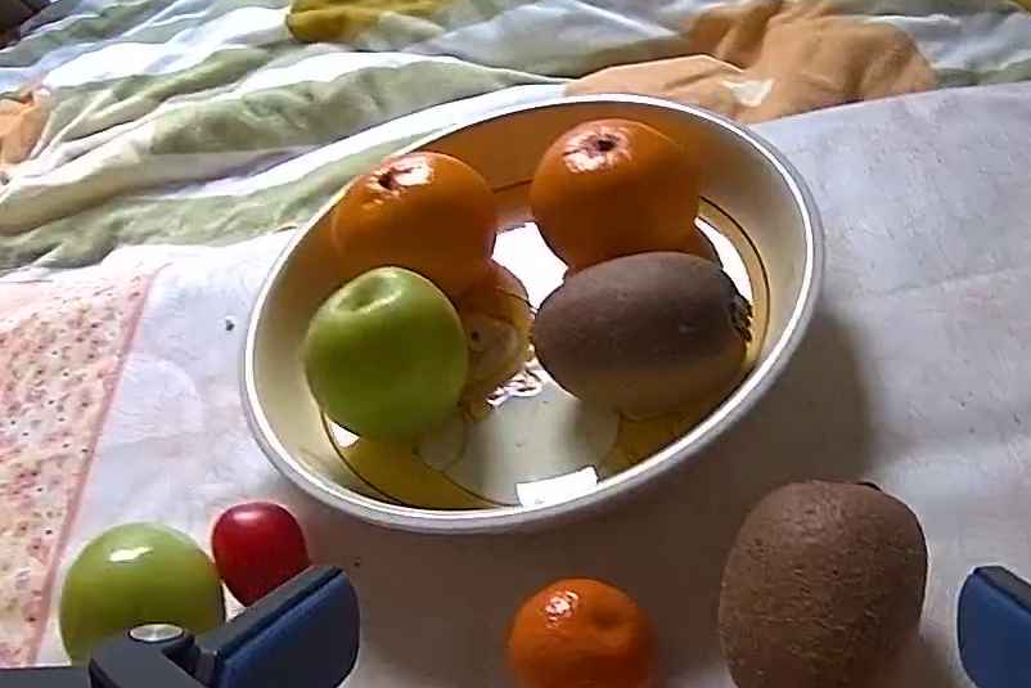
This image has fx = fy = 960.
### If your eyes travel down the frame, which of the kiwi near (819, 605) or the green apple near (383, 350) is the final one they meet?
the kiwi

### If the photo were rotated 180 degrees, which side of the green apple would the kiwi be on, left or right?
left

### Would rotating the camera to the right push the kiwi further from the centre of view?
no

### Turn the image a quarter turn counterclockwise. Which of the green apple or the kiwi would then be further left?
the green apple

